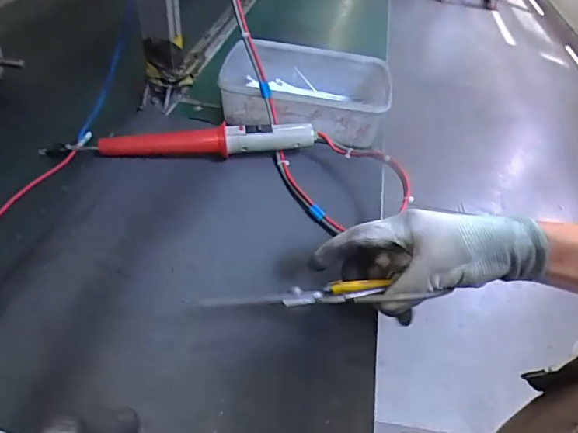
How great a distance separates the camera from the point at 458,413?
106.8cm

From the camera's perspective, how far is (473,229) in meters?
0.33

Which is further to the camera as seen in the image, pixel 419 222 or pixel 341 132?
pixel 341 132

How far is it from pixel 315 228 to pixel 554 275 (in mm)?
222

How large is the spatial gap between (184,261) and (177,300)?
0.148 ft

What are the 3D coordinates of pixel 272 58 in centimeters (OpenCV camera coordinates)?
(-2.6, -24.4, 68.5)

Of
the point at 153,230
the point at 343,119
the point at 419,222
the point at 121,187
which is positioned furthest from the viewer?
the point at 343,119

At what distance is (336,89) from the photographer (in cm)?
67.6

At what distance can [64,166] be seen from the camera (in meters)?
0.51

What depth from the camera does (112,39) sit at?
0.60m

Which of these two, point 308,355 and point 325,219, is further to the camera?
point 325,219

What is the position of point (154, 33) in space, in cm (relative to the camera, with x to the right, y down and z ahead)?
(-17.5, -23.9, 58.0)

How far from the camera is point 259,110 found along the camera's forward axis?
57.1 centimetres

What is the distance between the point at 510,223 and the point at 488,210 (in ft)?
4.86

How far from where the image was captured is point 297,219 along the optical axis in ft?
1.58

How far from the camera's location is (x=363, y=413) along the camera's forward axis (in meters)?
0.33

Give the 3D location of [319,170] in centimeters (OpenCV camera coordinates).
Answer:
(3.8, -5.7, 54.7)

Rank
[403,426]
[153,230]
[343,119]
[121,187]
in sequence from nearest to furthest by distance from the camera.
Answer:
[153,230] → [121,187] → [343,119] → [403,426]

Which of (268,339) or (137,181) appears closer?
(268,339)

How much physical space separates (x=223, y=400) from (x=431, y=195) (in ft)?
5.08

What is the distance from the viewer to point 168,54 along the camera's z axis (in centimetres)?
60.1

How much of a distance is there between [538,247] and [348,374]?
17.2cm

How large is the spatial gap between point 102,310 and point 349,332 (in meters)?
0.21
